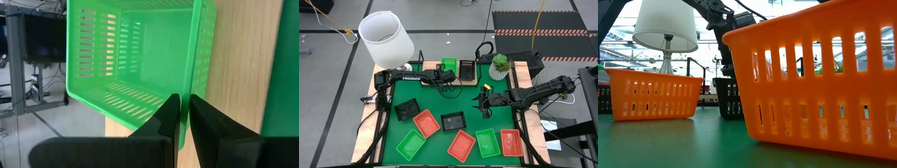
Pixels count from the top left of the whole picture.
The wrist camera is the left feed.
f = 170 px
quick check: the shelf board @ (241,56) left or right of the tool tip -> right
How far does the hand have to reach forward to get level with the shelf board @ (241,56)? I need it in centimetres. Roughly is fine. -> roughly 3 centimetres
